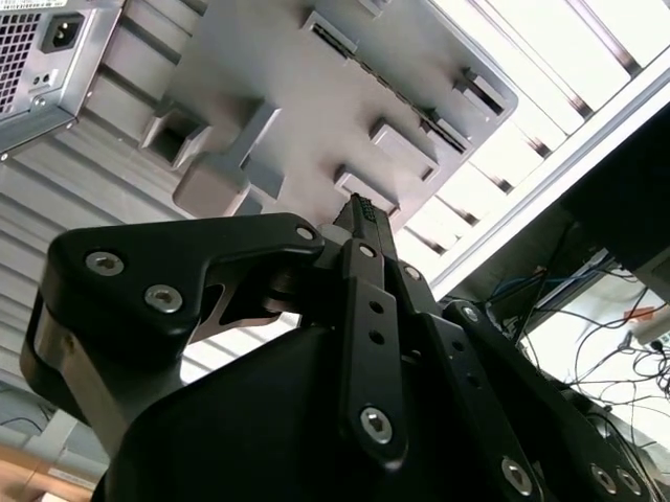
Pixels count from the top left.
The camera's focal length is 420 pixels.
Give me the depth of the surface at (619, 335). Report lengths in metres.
Its depth is about 1.351 metres.

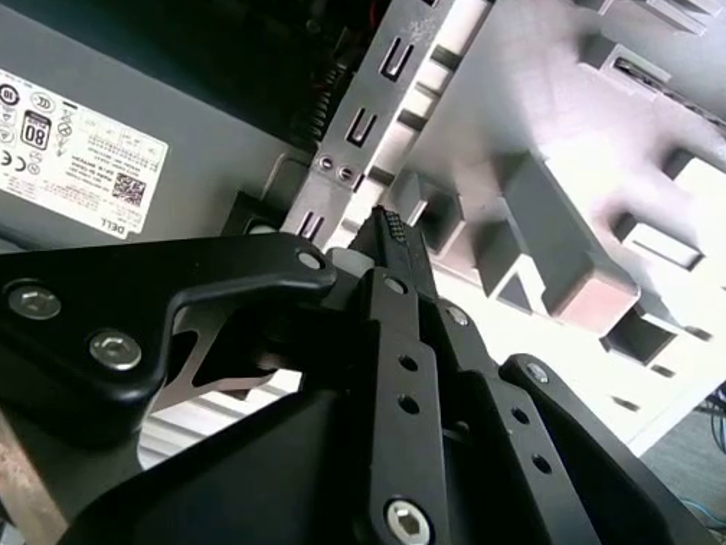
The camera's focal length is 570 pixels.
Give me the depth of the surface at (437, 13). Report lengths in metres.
Its depth is about 0.154 metres.

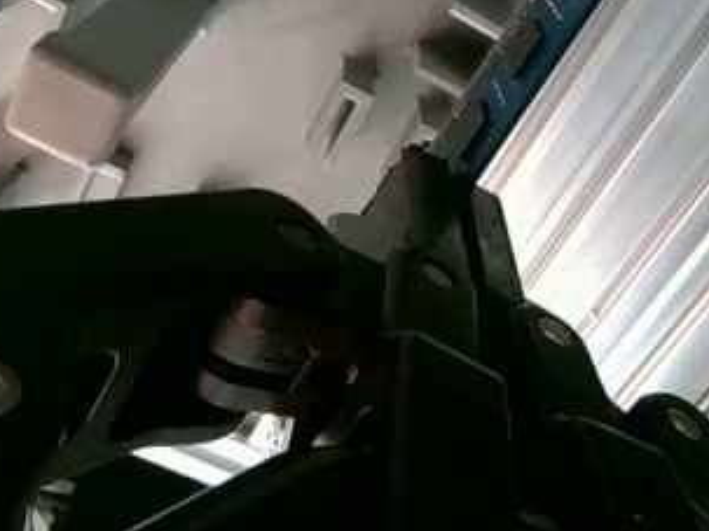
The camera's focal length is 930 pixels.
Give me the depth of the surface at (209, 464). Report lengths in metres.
Its depth is about 0.498 metres.

